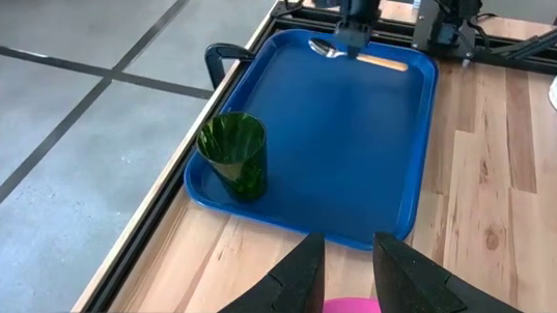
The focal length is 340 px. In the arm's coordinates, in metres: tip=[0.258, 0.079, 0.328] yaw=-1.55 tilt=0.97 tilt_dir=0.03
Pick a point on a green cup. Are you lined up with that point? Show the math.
Green cup: at (232, 134)
Going straight down, the gripper lands: below the picture
Gap right in the picture ≈ -0.141 m
Gap up in the picture ≈ 0.287 m
Picture right, in the arm's axes = (cos(yaw), sin(yaw)) = (cos(-1.55), sin(-1.55)) = (0.021, -1.000)
Picture up, in the arm's axes = (-sin(yaw), cos(yaw)) = (1.000, 0.021)
Move = gap right × picture right + gap up × picture up = -0.141 × (0.021, -1.000) + 0.287 × (1.000, 0.021) = (0.284, 0.147) m
Target = tip + move = (0.258, 0.079) + (0.284, 0.147) = (0.542, 0.226) m
Length of the move = √(0.284² + 0.147²) = 0.320 m
Lined up (within 0.02 m)? 0.320 ≥ 0.02, so no
